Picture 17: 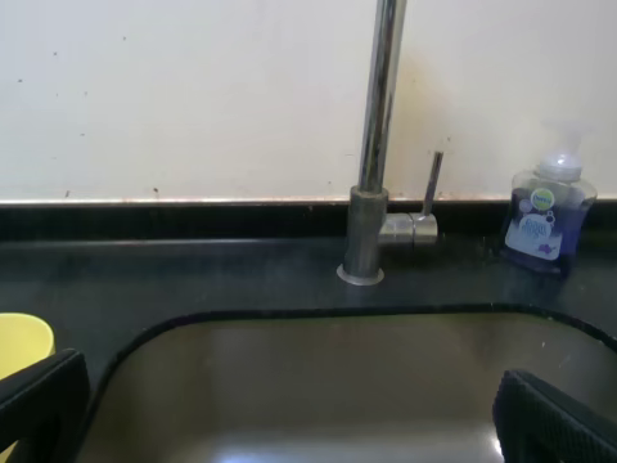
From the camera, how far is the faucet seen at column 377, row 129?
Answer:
about 0.366 m
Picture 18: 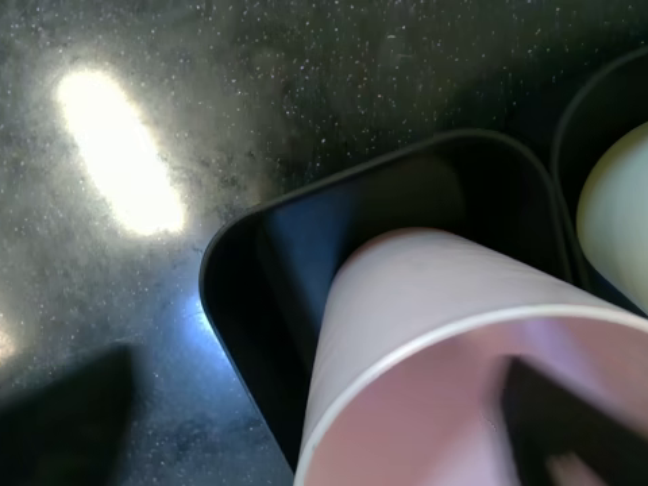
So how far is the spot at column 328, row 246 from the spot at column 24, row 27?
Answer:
about 0.115 m
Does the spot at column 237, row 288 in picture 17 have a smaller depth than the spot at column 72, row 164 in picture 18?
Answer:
no
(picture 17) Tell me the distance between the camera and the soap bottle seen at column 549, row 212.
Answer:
about 0.423 m
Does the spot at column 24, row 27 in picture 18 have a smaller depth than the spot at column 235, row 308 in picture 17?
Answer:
yes
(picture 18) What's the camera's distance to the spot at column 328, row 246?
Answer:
about 0.151 m
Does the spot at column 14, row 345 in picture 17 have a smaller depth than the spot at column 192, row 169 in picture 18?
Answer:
no
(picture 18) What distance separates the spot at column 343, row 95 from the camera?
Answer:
about 0.137 m
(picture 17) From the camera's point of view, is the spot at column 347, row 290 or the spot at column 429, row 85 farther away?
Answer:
the spot at column 429, row 85
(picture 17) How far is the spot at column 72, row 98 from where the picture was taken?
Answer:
about 0.416 m
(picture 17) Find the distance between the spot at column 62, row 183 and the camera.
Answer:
about 0.447 m
